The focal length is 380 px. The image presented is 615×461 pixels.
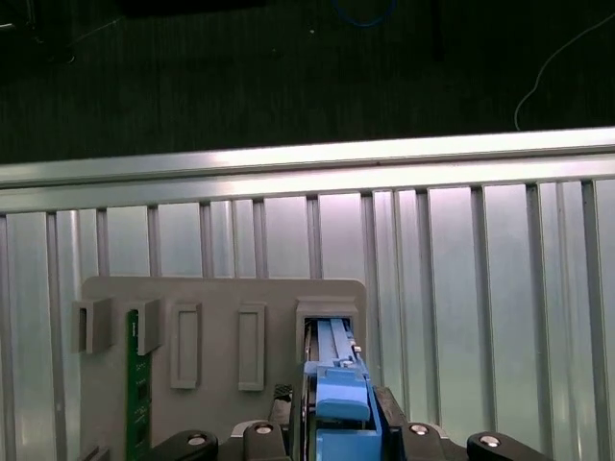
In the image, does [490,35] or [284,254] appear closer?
[284,254]

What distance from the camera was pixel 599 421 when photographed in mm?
272

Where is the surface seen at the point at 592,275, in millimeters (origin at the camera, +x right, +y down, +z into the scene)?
(206, 29, 272)

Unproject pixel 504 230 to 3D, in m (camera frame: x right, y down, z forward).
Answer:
(0.143, -0.004, 0.274)

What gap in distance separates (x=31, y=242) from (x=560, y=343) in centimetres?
39.7

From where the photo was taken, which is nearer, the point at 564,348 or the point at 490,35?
the point at 564,348

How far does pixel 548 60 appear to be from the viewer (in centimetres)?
104.4

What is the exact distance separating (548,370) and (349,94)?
92.1 centimetres

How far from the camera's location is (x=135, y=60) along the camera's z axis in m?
1.069

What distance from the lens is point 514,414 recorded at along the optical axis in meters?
0.273

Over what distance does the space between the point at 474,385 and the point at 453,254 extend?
3.82 inches

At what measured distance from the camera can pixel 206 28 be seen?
1.065 m

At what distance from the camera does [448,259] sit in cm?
27.5

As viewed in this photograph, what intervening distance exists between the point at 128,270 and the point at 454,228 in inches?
9.50

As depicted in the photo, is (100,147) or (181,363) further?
(100,147)

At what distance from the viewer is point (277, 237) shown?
278mm

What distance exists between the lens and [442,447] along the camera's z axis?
0.098m

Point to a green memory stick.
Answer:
(135, 385)
